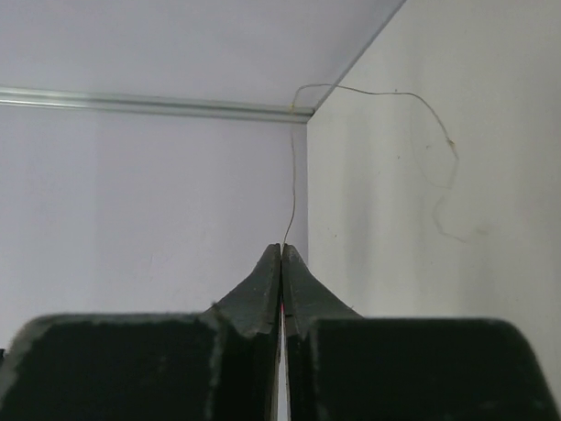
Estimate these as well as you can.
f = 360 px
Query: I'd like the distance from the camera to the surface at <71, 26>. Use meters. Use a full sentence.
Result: The estimated depth of the surface at <71, 26> from the camera is 0.495 m.
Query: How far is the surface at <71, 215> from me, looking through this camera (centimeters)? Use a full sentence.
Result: Seen from the camera, the surface at <71, 215> lies at a depth of 74.2 cm.
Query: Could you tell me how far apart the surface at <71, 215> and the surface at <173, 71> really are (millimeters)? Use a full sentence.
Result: Measured in 3D, the distance from the surface at <71, 215> to the surface at <173, 71> is 372 mm.
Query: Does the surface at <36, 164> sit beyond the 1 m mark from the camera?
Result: no
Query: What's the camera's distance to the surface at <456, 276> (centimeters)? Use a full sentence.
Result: The surface at <456, 276> appears at a camera distance of 30.9 cm.
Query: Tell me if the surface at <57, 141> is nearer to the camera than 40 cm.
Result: no
